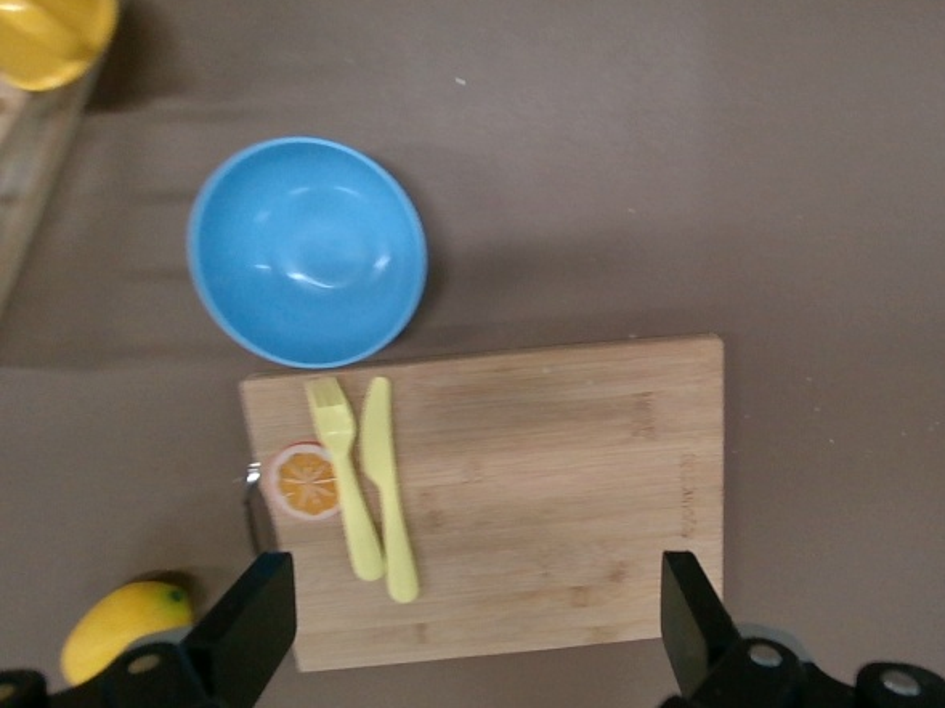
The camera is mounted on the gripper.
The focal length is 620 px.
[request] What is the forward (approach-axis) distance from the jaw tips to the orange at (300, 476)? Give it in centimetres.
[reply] 25.9cm.
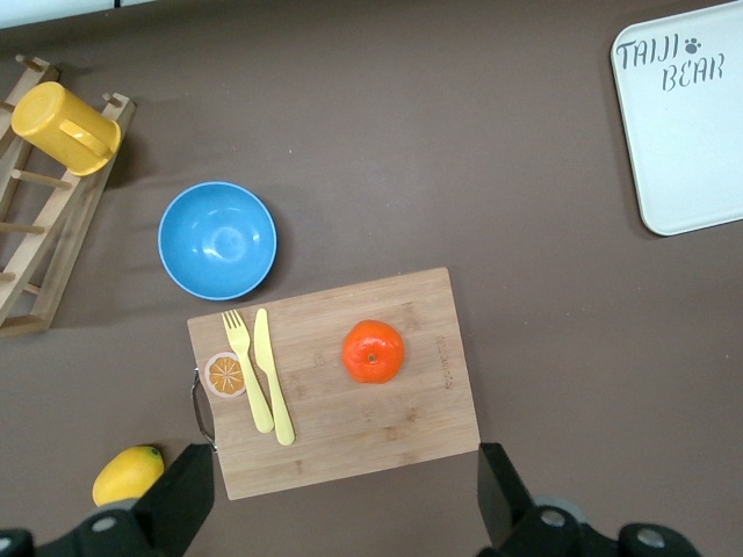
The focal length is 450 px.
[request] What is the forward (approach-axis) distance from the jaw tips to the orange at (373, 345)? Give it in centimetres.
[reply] 33.6cm.
